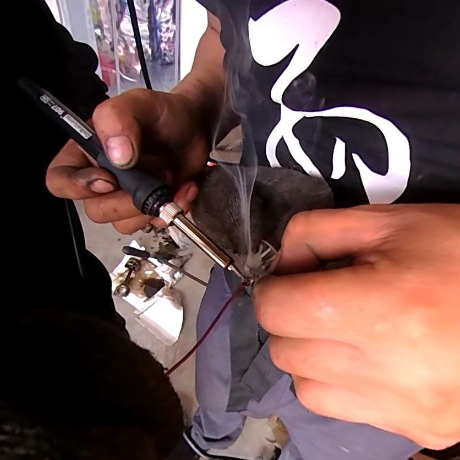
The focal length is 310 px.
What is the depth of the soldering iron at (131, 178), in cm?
19.1
